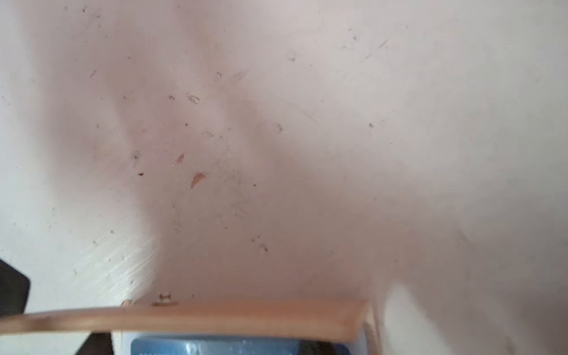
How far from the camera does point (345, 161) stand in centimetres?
15.1

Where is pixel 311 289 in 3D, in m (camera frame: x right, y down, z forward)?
(0.008, 0.038, 0.150)

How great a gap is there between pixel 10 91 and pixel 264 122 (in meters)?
0.16

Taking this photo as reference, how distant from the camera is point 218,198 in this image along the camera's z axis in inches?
6.36

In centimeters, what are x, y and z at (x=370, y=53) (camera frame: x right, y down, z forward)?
(3.1, -4.5, 15.1)

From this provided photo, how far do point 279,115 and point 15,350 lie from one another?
0.17 meters

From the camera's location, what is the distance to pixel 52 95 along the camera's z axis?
190 millimetres

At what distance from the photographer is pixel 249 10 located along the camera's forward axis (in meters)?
0.17

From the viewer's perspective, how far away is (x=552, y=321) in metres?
0.13

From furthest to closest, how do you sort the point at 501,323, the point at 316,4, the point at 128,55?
the point at 128,55
the point at 316,4
the point at 501,323

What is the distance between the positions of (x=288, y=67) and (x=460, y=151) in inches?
2.65

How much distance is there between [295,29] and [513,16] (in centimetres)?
7.3

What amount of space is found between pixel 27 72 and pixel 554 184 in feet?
0.81

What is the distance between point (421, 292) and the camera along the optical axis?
14.2cm

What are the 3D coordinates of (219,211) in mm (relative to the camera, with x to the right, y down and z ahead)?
(-28, 13, 161)

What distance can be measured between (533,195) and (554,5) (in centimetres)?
5.8

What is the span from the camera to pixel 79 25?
7.47 inches

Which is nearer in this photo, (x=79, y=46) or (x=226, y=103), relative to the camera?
(x=226, y=103)

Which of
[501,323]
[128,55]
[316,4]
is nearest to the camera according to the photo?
[501,323]

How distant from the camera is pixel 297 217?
15.3 cm

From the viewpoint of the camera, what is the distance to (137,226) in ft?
0.56

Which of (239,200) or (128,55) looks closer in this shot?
(239,200)

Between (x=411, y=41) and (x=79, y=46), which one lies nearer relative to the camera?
(x=411, y=41)
